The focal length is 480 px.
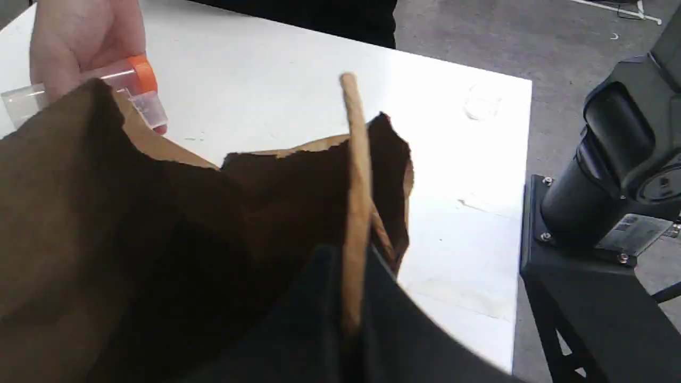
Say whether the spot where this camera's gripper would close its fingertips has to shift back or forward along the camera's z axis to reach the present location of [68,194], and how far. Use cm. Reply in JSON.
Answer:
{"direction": "forward", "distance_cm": 11.3}

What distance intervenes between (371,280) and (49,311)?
0.219 metres

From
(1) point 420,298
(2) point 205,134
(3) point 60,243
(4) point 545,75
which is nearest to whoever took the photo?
(3) point 60,243

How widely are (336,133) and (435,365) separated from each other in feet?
1.680

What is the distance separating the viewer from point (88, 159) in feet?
0.784

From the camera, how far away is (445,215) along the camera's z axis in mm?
501

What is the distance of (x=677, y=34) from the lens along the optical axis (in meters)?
0.311

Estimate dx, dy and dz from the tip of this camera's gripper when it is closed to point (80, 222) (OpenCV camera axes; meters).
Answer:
(-0.131, 0.001, 0.125)

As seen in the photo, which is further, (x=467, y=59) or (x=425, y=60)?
(x=467, y=59)

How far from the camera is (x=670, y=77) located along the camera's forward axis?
324mm

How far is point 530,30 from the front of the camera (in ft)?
6.496

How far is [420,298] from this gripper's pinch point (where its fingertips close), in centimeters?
34.3

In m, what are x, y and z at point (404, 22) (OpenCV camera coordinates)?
(0.288, -0.583, 1.981)

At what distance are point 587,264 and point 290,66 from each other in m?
0.422

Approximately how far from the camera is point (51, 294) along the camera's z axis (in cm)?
24.3

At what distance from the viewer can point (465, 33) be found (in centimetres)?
194.9

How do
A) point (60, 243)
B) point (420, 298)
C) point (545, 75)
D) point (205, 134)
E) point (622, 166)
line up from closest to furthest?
1. point (60, 243)
2. point (622, 166)
3. point (420, 298)
4. point (205, 134)
5. point (545, 75)

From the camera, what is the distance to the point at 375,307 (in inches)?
3.32

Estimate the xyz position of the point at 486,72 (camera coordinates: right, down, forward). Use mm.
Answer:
(204, -123, 650)

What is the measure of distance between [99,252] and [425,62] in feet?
1.667

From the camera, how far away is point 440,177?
53.3cm

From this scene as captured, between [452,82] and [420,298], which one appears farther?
[452,82]

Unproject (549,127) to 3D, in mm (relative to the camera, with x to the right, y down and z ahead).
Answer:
(722, -122, 1620)

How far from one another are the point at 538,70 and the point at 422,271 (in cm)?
158.3

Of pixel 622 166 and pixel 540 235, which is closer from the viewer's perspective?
pixel 622 166

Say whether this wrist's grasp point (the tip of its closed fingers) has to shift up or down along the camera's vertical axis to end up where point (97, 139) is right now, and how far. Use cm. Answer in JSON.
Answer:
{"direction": "up", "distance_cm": 4.2}

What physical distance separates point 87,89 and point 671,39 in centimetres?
35.1
